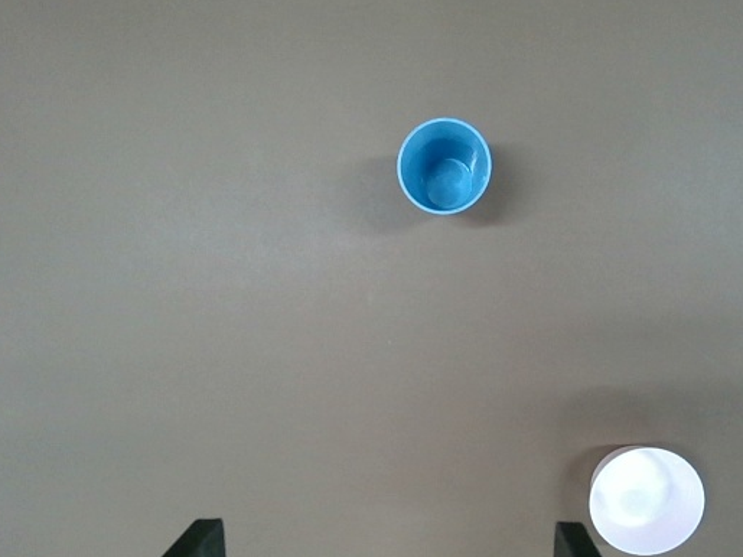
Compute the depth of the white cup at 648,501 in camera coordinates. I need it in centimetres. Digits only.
60.8
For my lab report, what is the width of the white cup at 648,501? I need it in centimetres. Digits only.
12.3
